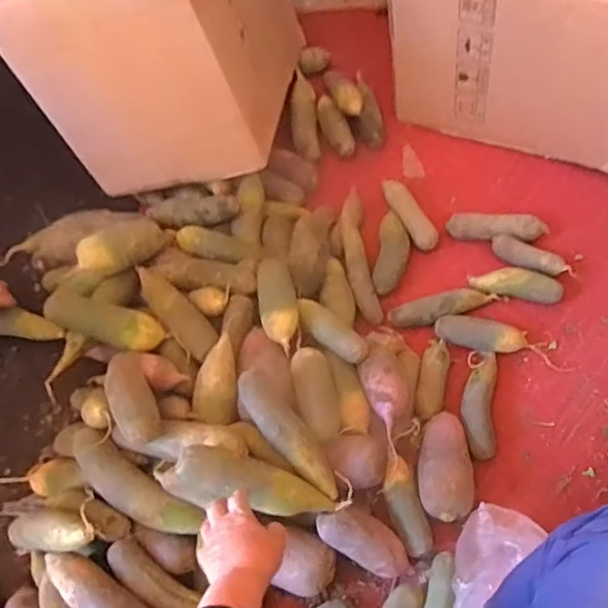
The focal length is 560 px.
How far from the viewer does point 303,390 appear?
81.4 centimetres

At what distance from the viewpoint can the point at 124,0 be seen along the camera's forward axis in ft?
2.958

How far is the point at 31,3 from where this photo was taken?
913 millimetres

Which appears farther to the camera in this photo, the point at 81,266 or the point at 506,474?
the point at 81,266

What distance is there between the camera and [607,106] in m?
0.975

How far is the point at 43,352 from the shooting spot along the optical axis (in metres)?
1.101

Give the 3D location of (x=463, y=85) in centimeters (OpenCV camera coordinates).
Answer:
(30.9, -39.4, 109.6)

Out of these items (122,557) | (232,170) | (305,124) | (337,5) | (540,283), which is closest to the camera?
(122,557)

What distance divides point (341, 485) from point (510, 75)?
2.587 feet

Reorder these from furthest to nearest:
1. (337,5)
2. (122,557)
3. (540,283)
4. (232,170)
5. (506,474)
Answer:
(337,5) → (232,170) → (540,283) → (506,474) → (122,557)

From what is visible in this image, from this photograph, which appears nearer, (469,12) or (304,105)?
(469,12)

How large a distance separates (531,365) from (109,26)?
31.22 inches

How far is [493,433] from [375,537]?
25.4 cm

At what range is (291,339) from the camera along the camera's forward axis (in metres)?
0.867

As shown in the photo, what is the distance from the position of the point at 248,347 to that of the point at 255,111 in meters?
0.417

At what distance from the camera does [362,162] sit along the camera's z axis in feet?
3.843

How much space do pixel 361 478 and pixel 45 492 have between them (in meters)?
0.385

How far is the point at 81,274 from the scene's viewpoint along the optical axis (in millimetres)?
989

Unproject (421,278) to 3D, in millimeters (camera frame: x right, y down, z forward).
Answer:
(222, -38, 1022)

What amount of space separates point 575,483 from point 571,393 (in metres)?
0.157

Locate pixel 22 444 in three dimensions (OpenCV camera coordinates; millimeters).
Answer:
(-473, 257, 1048)

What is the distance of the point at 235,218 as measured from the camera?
42.06 inches

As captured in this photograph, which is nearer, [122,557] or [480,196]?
[122,557]
